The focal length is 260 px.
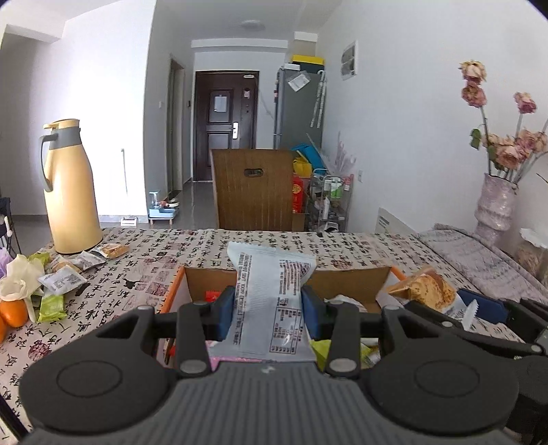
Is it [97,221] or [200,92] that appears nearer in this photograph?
[97,221]

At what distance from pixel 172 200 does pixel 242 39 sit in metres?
2.967

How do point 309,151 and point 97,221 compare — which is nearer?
point 97,221

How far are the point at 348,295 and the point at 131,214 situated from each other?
276.4 centimetres

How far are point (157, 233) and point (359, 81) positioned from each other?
6.265 feet

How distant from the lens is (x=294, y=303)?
132mm

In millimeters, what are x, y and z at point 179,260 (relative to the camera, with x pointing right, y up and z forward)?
(-181, -63, 491)

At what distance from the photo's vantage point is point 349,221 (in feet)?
6.716

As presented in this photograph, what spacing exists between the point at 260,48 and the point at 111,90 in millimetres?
2737

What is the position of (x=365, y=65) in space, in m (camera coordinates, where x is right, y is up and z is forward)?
(0.737, 1.250, 1.567)

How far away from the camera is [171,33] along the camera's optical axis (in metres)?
2.423

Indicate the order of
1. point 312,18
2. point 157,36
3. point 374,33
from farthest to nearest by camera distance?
point 312,18
point 157,36
point 374,33

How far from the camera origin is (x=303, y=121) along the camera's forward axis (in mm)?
2794

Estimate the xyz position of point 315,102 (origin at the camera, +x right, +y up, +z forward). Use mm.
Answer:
(540, 1484, 2707)

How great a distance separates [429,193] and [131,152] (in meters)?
2.625

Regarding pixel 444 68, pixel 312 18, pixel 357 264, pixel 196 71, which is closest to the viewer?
pixel 357 264

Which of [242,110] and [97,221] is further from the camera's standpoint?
[242,110]

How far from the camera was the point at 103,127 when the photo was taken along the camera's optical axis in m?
2.161

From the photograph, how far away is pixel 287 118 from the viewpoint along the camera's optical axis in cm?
277.7

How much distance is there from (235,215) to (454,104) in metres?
1.109

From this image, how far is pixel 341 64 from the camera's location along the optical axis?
2049 mm

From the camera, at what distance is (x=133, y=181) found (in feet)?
8.000

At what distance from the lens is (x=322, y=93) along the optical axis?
2.663m
